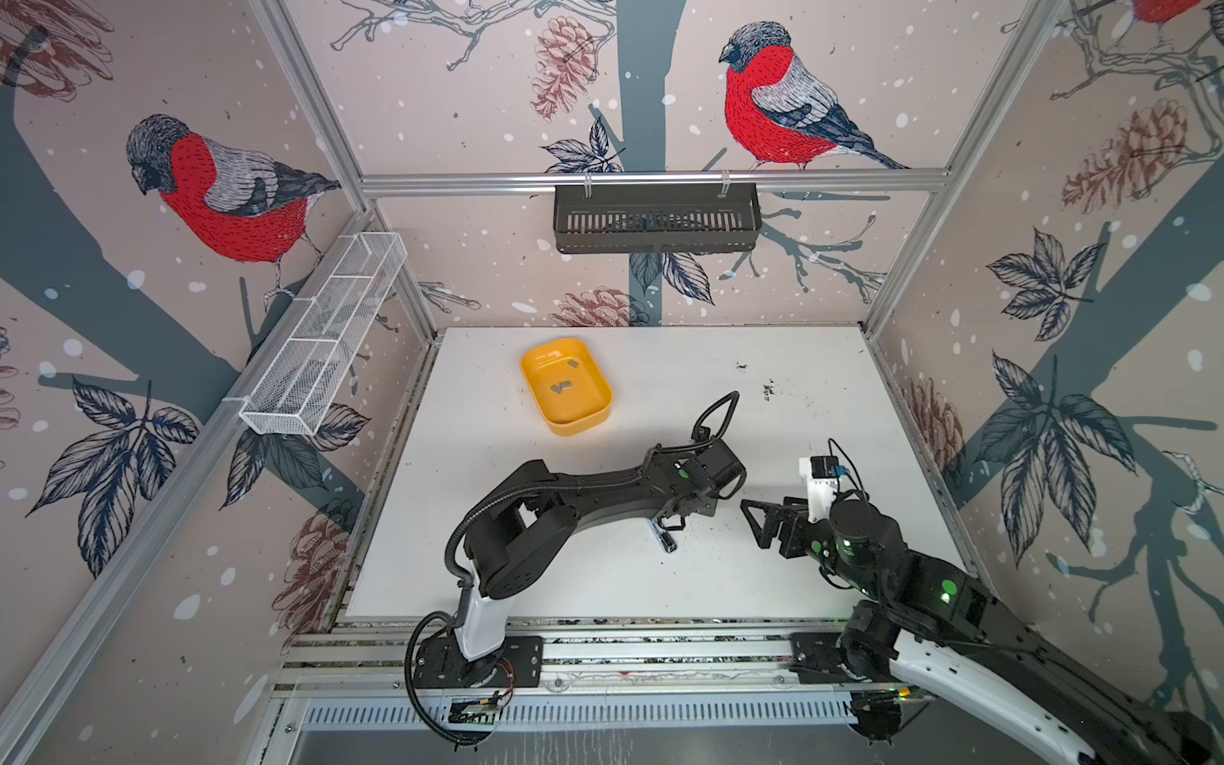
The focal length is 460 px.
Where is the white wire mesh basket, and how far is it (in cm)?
(323, 323), 81.3 cm
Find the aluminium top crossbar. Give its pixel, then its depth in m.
(366, 178), 0.938 m
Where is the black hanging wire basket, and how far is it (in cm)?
(610, 218), 108.0 cm
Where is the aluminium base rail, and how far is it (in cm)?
(678, 674), 73.8 cm
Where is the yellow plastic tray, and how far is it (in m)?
(572, 394), 1.102 m
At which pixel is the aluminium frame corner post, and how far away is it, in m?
(276, 20), 0.722 m
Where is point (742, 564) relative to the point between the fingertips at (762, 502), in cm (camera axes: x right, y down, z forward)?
-0.6, 14.5, 10.7
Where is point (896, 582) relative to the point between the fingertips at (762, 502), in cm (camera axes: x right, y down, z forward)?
9.0, 3.1, -21.1
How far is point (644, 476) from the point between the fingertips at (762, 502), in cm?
25.4
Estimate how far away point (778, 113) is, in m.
0.881
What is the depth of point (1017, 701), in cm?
54.7
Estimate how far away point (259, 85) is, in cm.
72.9
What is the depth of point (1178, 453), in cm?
55.1
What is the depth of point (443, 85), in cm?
82.4
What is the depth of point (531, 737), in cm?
68.9
